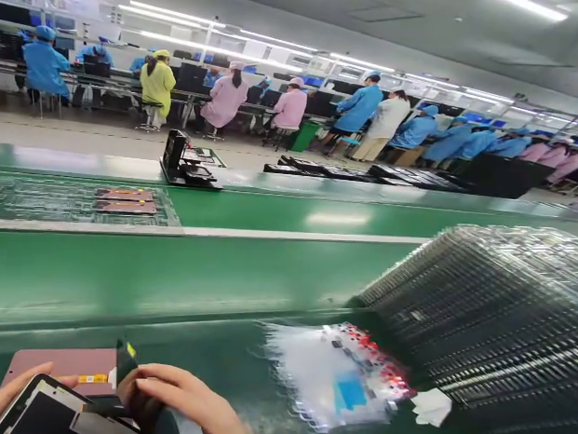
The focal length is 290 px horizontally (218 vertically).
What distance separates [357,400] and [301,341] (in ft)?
0.385

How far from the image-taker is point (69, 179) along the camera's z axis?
731 millimetres

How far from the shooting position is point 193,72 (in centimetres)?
400.1

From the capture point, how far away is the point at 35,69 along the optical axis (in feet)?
8.226

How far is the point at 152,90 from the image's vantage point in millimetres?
3326

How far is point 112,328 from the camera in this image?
38.4cm

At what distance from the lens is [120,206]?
699 millimetres

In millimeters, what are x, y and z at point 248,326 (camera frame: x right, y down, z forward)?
(-67, 253, 507)

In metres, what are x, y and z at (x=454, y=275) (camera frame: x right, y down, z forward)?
(0.258, 0.132, 0.602)

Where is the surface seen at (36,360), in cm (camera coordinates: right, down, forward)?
(-31.5, 25.0, 28.7)

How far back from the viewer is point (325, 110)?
5.649 metres

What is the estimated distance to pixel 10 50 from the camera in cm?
272.1

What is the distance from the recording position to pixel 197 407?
0.702ft
